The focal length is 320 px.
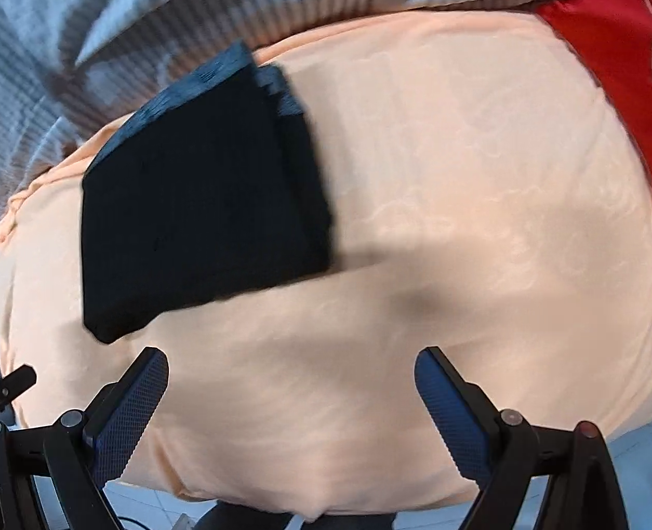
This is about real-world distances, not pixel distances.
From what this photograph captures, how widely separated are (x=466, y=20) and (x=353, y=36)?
4.93 inches

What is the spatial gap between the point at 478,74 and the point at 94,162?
39.9 centimetres

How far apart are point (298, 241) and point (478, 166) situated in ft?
0.522

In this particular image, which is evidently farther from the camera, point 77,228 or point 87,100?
point 77,228

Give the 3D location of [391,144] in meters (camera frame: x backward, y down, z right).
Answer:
(-0.247, -0.099, 0.056)

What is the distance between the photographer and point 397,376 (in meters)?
0.234

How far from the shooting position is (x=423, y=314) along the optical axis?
0.232 metres

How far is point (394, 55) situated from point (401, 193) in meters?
0.141

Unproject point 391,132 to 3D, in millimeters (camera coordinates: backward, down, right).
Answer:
(-248, -110, 57)

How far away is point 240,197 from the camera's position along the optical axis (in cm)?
20.7

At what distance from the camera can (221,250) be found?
0.211 meters

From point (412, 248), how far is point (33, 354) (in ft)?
1.798

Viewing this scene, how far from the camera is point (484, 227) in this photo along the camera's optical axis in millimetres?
226

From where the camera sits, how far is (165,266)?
9.06 inches

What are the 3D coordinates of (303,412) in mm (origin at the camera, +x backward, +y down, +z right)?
(-249, 124, -17)

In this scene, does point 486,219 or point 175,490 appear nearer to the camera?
point 486,219

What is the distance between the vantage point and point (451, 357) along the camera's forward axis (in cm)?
22.5

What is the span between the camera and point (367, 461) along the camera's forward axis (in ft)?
0.775

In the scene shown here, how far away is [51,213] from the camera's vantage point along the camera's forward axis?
348mm

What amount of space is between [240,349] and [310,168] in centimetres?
16.1
